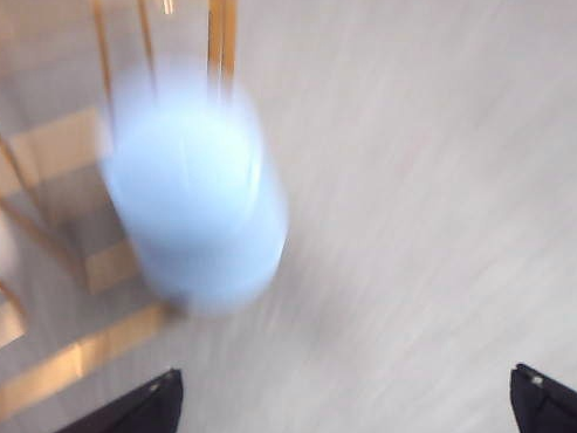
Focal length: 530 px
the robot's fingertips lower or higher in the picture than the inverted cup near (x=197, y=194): Lower.
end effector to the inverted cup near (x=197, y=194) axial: 75 mm.
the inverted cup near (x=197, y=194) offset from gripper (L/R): 54 mm to the left.
